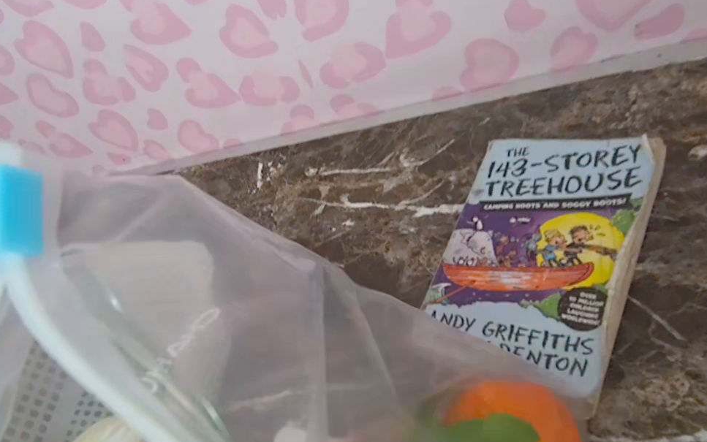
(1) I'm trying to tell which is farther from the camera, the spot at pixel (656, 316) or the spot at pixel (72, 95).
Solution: The spot at pixel (72, 95).
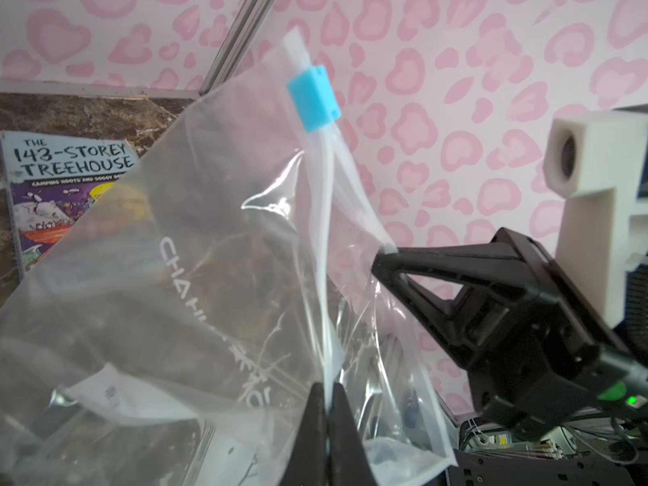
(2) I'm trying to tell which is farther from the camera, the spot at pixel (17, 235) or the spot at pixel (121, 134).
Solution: The spot at pixel (121, 134).
